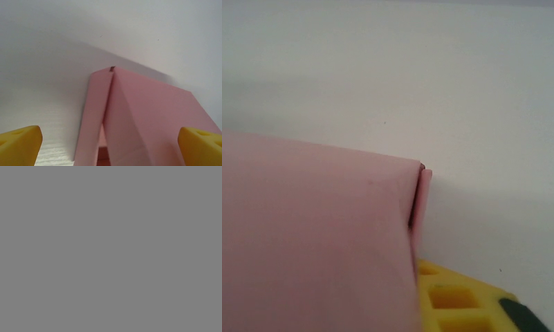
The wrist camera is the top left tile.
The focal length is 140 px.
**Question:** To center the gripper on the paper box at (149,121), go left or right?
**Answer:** right

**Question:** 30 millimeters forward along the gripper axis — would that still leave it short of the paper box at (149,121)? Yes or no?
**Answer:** no

